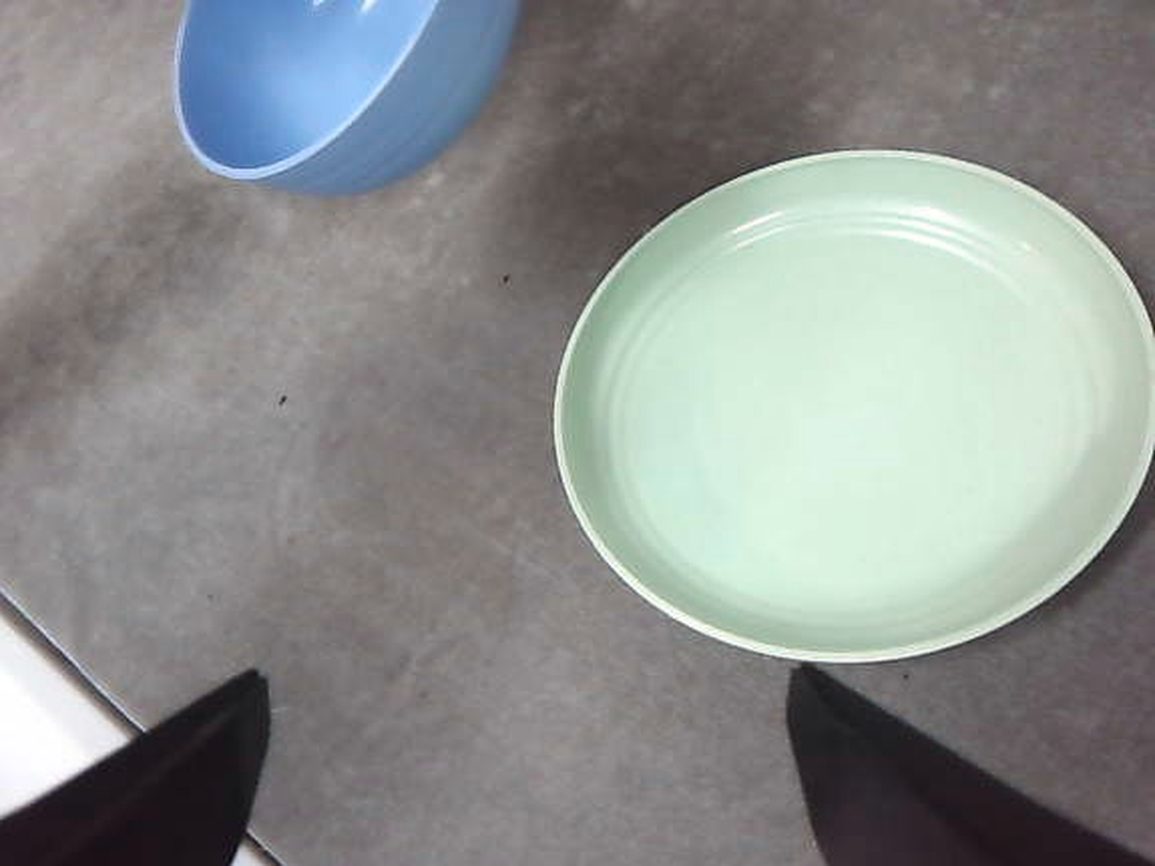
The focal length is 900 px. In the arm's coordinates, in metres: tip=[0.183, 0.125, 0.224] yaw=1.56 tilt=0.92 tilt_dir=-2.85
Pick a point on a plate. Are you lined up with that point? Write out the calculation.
Plate: at (854, 402)
Spot straight below the gripper: (761, 857)
Gap right in the picture ~ 0.053 m
Gap up in the picture ~ 0.153 m
Picture right, in the arm's axes = (cos(yaw), sin(yaw)) = (cos(1.56), sin(1.56)) = (0.011, 1.000)
Picture up, in the arm's axes = (-sin(yaw), cos(yaw)) = (-1.000, 0.011)
Move = gap right * picture right + gap up * picture up = 0.053 * (0.011, 1.000) + 0.153 * (-1.000, 0.011) = (-0.152, 0.055) m
Target = tip + move = (0.183, 0.125) + (-0.152, 0.055) = (0.031, 0.180) m
Distance to move = sqrt((-0.152)**2 + 0.055**2) = 0.162 m
Lined up (within 0.02 m)? 0.162 >= 0.02, so no
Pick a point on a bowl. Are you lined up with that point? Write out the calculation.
Bowl: at (340, 91)
Spot straight below the gripper: (761, 857)
Gap right in the picture ~ -0.143 m
Gap up in the picture ~ 0.326 m
Picture right, in the arm's axes = (cos(yaw), sin(yaw)) = (cos(1.56), sin(1.56)) = (0.011, 1.000)
Picture up, in the arm's axes = (-sin(yaw), cos(yaw)) = (-1.000, 0.011)
Move = gap right * picture right + gap up * picture up = -0.143 * (0.011, 1.000) + 0.326 * (-1.000, 0.011) = (-0.328, -0.139) m
Target = tip + move = (0.183, 0.125) + (-0.328, -0.139) = (-0.145, -0.014) m
Distance to move = sqrt((-0.328)**2 + (-0.139)**2) = 0.356 m
Lined up (within 0.02 m)? 0.356 >= 0.02, so no
